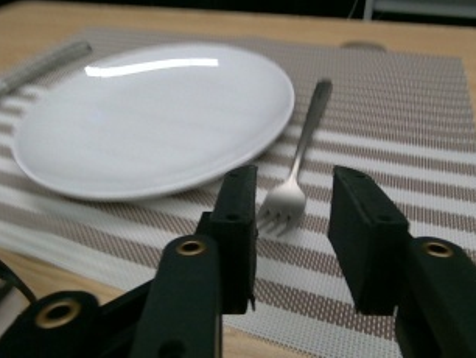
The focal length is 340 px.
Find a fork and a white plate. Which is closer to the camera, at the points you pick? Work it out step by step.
Fork: pixel (302, 148), depth ≈ 22.7 cm
White plate: pixel (153, 114), depth ≈ 26.6 cm
Compare the depths: 22.7 < 26.6
Closer: fork
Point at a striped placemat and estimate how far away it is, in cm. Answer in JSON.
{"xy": [403, 140], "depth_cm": 23.3}
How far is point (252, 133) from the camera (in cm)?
23.4
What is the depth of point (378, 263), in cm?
7.5
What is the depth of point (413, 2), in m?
1.487
